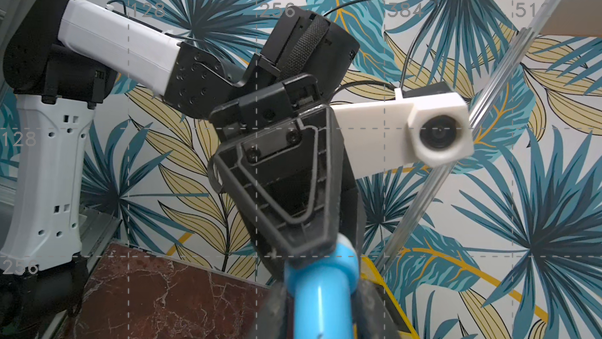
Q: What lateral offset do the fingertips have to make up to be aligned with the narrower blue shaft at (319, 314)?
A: Left by 0.1 cm.
